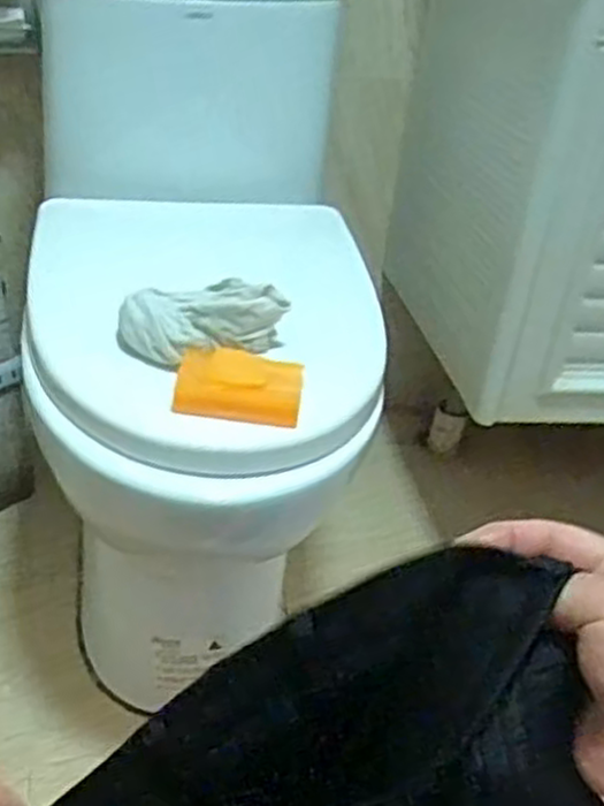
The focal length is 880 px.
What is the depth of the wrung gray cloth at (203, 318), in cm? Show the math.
Edge pixels: (117, 331), (289, 311)
True size ≈ 14.9 cm
Size in pixels = √((289 − 117)² + (331 − 311)²) = 173 px
Distance = focal length × true size / size in pixels = 880 × 14.9 / 173 = 75.8 cm
